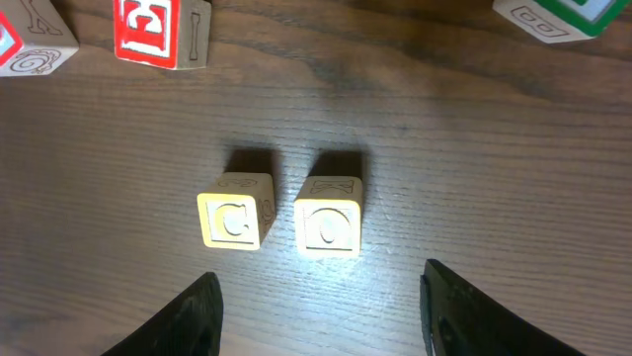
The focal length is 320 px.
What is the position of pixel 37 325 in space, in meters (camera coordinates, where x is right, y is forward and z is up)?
(-0.222, 0.255, -0.120)

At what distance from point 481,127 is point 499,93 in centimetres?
1.6

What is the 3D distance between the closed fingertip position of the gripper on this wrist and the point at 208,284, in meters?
0.030

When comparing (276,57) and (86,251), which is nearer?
(276,57)

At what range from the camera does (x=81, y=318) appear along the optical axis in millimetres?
244

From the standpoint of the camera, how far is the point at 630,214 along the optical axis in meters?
0.152

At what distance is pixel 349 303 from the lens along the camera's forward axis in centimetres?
19.7

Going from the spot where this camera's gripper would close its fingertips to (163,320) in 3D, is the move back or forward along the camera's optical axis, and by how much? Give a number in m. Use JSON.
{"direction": "back", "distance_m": 0.027}

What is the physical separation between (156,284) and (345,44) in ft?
0.642

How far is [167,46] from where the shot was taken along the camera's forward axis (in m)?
0.132

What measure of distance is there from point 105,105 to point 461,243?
21.2 centimetres

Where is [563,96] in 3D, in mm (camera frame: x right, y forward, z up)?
(111, 140, 35)

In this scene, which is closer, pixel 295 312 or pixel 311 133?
pixel 311 133

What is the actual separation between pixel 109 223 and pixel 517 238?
0.244 m

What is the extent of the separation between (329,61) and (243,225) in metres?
0.089

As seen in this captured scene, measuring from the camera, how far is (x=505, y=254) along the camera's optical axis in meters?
0.169

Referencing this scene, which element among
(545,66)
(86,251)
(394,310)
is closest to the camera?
(545,66)

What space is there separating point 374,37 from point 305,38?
3.2 cm

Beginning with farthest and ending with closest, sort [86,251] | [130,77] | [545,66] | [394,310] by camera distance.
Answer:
[86,251] → [394,310] → [130,77] → [545,66]

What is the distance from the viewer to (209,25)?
15.5cm

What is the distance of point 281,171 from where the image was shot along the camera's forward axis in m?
0.175

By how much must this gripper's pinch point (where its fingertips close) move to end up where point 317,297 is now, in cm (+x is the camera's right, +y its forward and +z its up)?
(0.3, 10.4, -4.0)

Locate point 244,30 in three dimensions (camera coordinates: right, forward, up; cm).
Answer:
(-3.3, 15.4, 7.0)

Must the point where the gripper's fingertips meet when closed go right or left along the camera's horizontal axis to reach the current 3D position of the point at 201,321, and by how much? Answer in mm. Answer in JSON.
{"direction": "left", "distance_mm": 28}

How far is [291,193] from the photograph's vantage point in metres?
0.178

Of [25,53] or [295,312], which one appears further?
[295,312]

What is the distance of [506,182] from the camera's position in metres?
0.157
